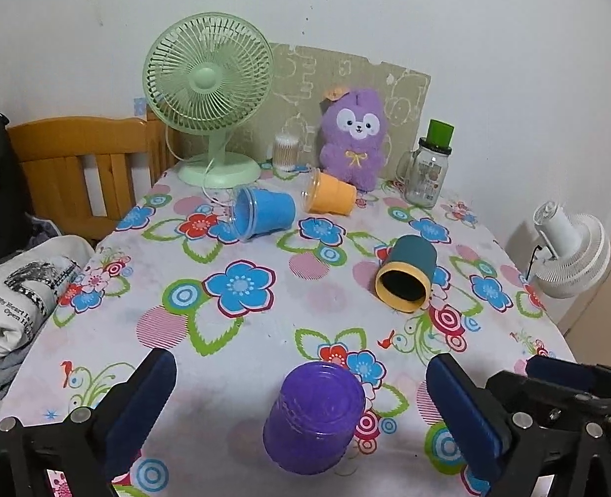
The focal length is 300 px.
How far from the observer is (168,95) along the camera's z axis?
417mm

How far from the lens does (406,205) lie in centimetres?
62.1

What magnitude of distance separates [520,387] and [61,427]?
6.56 inches

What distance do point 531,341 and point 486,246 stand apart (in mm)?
250

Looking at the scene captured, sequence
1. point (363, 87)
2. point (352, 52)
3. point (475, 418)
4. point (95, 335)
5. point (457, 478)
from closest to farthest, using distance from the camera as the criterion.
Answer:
point (475, 418) < point (457, 478) < point (95, 335) < point (352, 52) < point (363, 87)

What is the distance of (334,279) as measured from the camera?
15.19 inches

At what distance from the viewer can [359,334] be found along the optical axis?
31.6 cm

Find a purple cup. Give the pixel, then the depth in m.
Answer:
[314, 418], 0.156 m

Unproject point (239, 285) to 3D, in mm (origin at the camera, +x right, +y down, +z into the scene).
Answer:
(-78, 44, 352)

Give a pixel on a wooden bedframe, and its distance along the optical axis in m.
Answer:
(78,155), 0.626 m

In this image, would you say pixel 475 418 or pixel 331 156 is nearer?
pixel 475 418

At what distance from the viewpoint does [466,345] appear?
0.32 metres

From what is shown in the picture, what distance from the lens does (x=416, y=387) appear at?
26.4 cm

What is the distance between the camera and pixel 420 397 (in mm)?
255

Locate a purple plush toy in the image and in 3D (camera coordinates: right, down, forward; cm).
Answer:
(353,135), at (9.9, -23.1, 58.8)

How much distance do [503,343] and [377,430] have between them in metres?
0.22

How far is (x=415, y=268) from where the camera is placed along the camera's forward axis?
33.2cm

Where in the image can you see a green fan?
(209, 91)

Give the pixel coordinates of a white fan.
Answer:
(567, 254)

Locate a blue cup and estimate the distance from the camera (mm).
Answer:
(263, 212), 408 mm

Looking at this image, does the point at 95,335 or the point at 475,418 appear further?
the point at 95,335

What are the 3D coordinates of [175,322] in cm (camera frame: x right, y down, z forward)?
(-13.7, 7.7, 29.2)

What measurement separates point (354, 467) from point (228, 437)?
10.5cm
